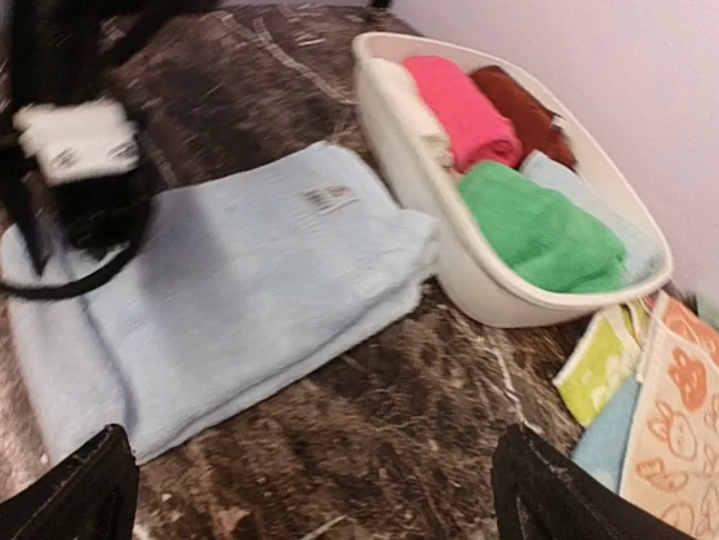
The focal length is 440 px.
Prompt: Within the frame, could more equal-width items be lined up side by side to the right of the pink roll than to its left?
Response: no

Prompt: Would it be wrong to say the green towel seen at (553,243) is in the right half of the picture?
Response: no

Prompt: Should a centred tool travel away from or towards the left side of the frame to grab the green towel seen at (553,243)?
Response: away from

